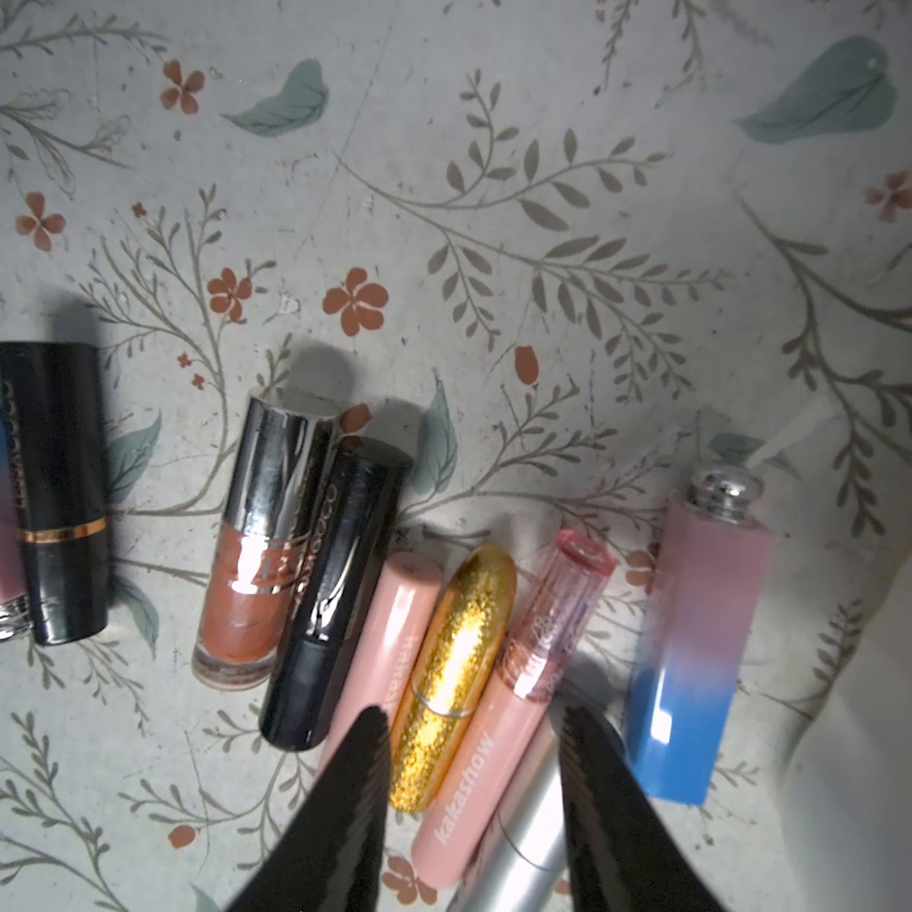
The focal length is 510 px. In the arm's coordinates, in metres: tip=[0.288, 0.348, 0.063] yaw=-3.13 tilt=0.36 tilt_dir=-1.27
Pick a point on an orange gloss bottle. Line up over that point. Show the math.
Orange gloss bottle: pixel (258, 552)
Where the gripper would land: (502, 631)
Offset right in the image ≈ -0.064 m
Offset up in the image ≈ 0.020 m
Image right, in the arm's axes = (cos(yaw), sin(yaw)) = (cos(-3.13), sin(-3.13)) = (-1.000, -0.012)
Image up, in the arm's axes = (-sin(yaw), cos(yaw)) = (0.012, -1.000)
Move = offset right × image right + offset up × image up = -0.064 × (-1.000, -0.012) + 0.020 × (0.012, -1.000) = (0.064, -0.019) m
New position = tip + move = (0.288, 0.348) + (0.064, -0.019) = (0.352, 0.329) m
Length of the move = √(0.064² + (-0.019)²) = 0.067 m
Lined up before moving (within 0.02 m)? 0.067 ≥ 0.02, so no
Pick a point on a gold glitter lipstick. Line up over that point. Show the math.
Gold glitter lipstick: pixel (454, 670)
Where the gripper would land: (502, 631)
Offset right in the image ≈ -0.013 m
Offset up in the image ≈ -0.011 m
Image right, in the arm's axes = (cos(yaw), sin(yaw)) = (cos(-3.13), sin(-3.13)) = (-1.000, -0.012)
Image up, in the arm's axes = (-sin(yaw), cos(yaw)) = (0.012, -1.000)
Move = offset right × image right + offset up × image up = -0.013 × (-1.000, -0.012) + (-0.011) × (0.012, -1.000) = (0.013, 0.011) m
New position = tip + move = (0.288, 0.348) + (0.013, 0.011) = (0.301, 0.359) m
Length of the move = √(0.013² + 0.011²) = 0.017 m
Lined up before moving (within 0.02 m)? 0.017 < 0.02, so yes
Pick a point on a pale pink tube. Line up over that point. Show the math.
Pale pink tube: pixel (381, 633)
Where the gripper would land: (502, 631)
Offset right in the image ≈ -0.033 m
Offset up in the image ≈ -0.002 m
Image right, in the arm's axes = (cos(yaw), sin(yaw)) = (cos(-3.13), sin(-3.13)) = (-1.000, -0.012)
Image up, in the arm's axes = (-sin(yaw), cos(yaw)) = (0.012, -1.000)
Move = offset right × image right + offset up × image up = -0.033 × (-1.000, -0.012) + (-0.002) × (0.012, -1.000) = (0.033, 0.002) m
New position = tip + move = (0.288, 0.348) + (0.033, 0.002) = (0.321, 0.350) m
Length of the move = √(0.033² + 0.002²) = 0.033 m
Lined up before moving (within 0.02 m)? 0.033 ≥ 0.02, so no
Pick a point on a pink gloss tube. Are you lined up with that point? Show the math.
Pink gloss tube: pixel (508, 742)
Where the gripper would land: (502, 631)
Offset right in the image ≈ 0.003 m
Offset up in the image ≈ -0.031 m
Image right, in the arm's axes = (cos(yaw), sin(yaw)) = (cos(-3.13), sin(-3.13)) = (-1.000, -0.012)
Image up, in the arm's axes = (-sin(yaw), cos(yaw)) = (0.012, -1.000)
Move = offset right × image right + offset up × image up = 0.003 × (-1.000, -0.012) + (-0.031) × (0.012, -1.000) = (-0.003, 0.031) m
New position = tip + move = (0.288, 0.348) + (-0.003, 0.031) = (0.285, 0.379) m
Length of the move = √((-0.003)² + 0.031²) = 0.031 m
Lined up (within 0.02 m)? 0.031 ≥ 0.02, so no
